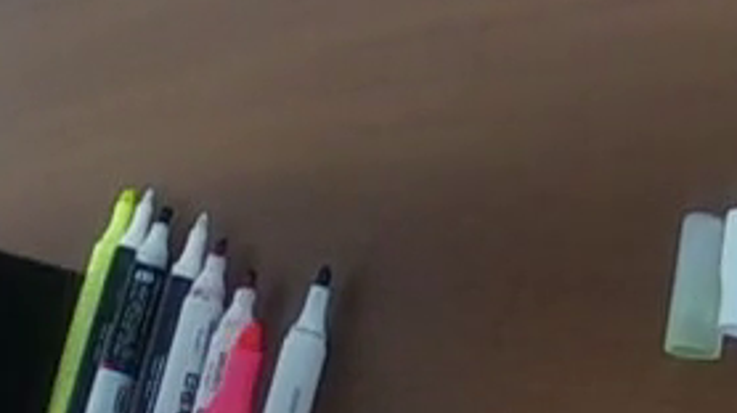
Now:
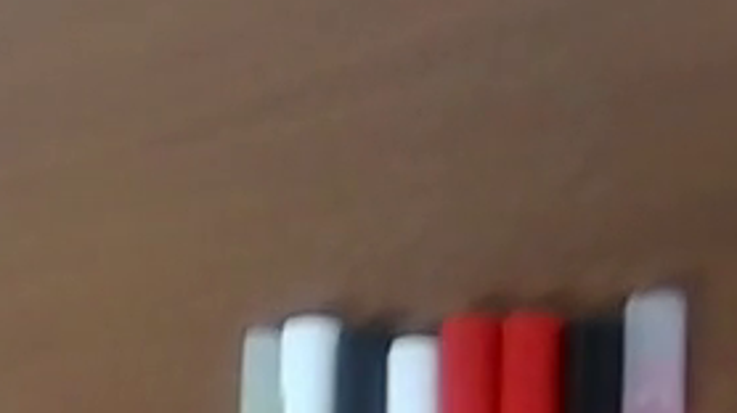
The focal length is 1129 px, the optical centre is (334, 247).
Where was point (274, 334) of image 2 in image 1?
[716, 220]
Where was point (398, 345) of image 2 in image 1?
out of view
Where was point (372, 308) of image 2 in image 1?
out of view
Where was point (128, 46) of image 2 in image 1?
out of view
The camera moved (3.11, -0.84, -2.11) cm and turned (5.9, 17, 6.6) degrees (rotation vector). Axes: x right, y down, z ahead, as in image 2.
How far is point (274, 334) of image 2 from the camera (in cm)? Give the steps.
In image 1: (716, 220)
Lens distortion: too large to triangulate
Depth by eye ~ 32.5 cm
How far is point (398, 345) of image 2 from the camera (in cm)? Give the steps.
In image 1: out of view, so can't triangulate
Depth by eye ~ 29.8 cm
